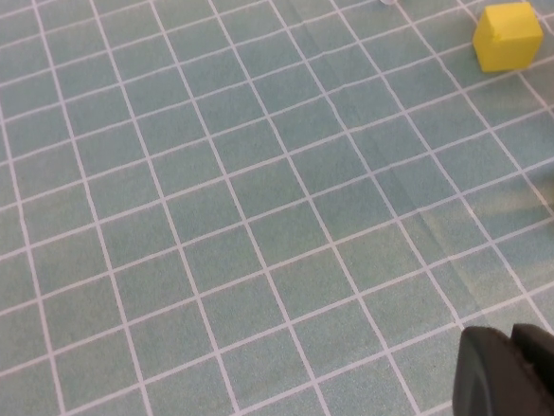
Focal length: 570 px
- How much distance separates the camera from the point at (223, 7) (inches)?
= 19.9
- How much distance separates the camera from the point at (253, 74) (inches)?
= 18.3
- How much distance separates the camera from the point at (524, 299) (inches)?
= 14.0
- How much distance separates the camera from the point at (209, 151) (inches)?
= 16.9
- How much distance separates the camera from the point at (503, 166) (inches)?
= 15.9
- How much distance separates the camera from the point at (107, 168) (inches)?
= 16.8
